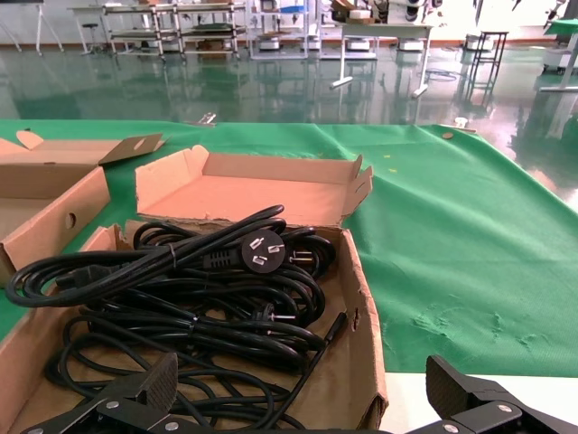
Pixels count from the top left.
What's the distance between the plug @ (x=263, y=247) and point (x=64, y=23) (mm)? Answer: 5541 millimeters
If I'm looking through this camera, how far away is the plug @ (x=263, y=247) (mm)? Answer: 300 millimeters
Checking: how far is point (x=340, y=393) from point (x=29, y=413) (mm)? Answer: 226 millimeters
